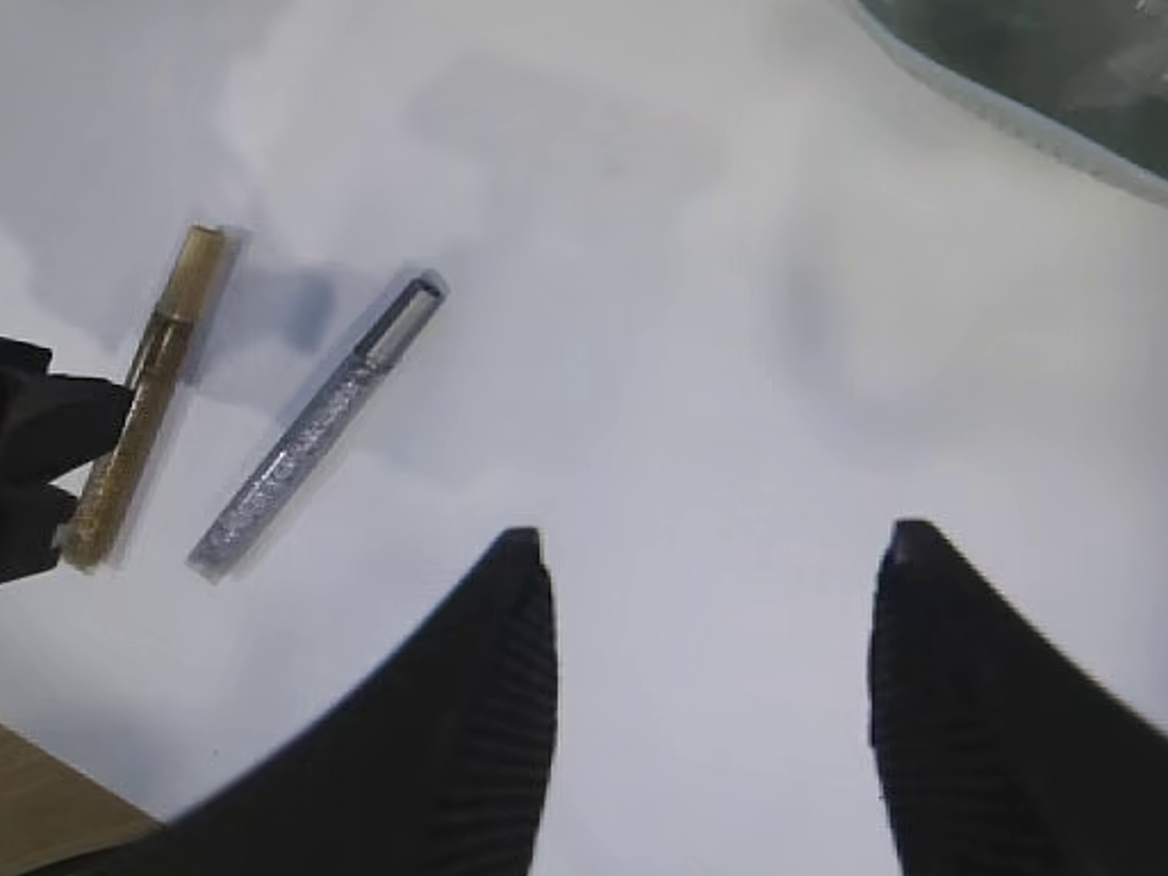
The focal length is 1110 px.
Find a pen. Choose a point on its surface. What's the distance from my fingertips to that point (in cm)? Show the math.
Where the fingertips would meet: pixel (706, 556), depth ≈ 12.1 cm
Pen: pixel (294, 456), depth ≈ 38.2 cm
Ahead = object depth - fingertip depth = 38.2 - 12.1 = 26.1 cm
Right of the fingertips ≈ -14.3 cm
Down from the fingertips ≈ 2.0 cm
Straight-line distance = sqrt(ahead^2 + right^2 + down^2) = sqrt(26.1^2 + (-14.3)^2 + 2.0^2) = 29.8 cm
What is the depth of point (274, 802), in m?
0.07
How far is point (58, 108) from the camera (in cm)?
41.3
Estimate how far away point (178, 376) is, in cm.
40.2
